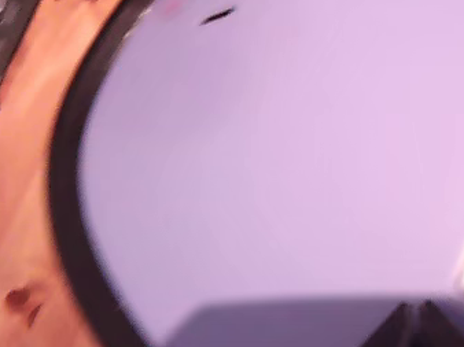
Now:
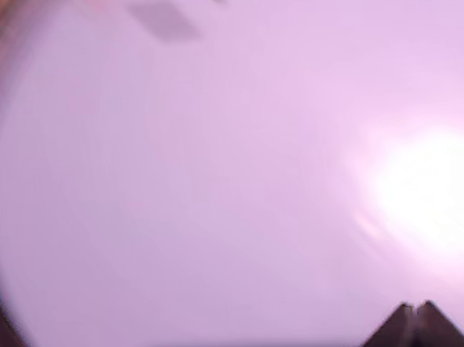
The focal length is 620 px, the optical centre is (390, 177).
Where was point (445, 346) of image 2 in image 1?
on the gripper
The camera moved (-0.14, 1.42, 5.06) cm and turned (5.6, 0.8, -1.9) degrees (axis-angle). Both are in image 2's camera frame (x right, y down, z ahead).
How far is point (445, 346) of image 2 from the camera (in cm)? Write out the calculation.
Match in image 1: it moves with the camera, so can't triangulate
Estimated depth ~ 10.8 cm
